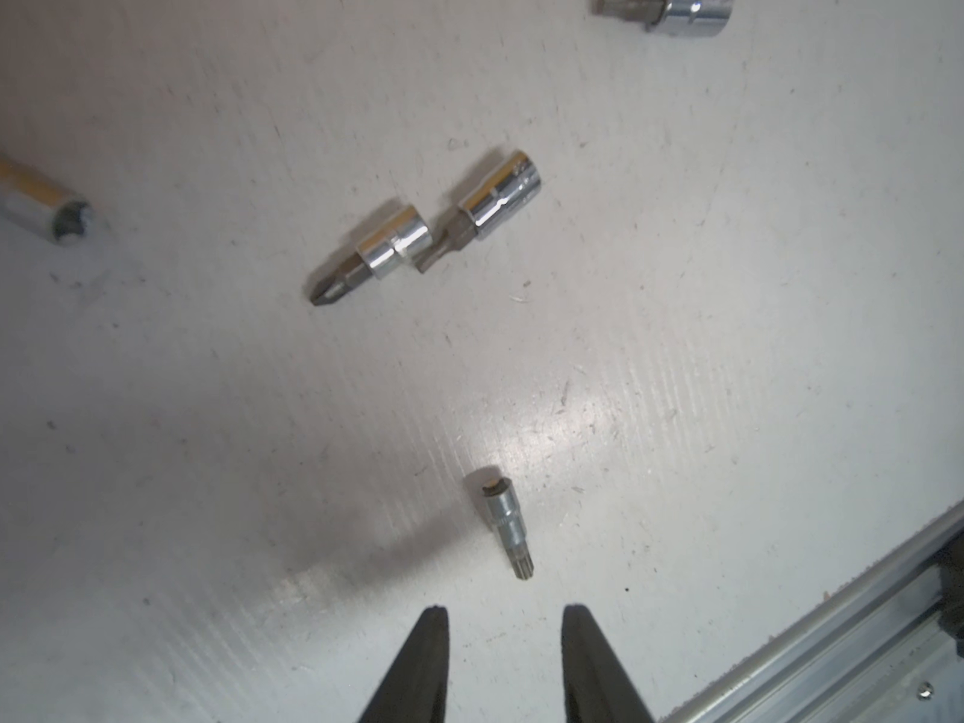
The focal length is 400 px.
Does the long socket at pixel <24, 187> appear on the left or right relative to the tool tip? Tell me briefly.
I'm going with left.
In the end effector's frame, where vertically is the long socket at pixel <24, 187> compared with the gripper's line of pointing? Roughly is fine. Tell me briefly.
8 cm up in the tool frame.
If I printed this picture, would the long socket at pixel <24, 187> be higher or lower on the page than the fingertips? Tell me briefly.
The long socket at pixel <24, 187> is higher in the picture.
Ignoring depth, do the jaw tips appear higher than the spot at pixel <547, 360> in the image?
No.
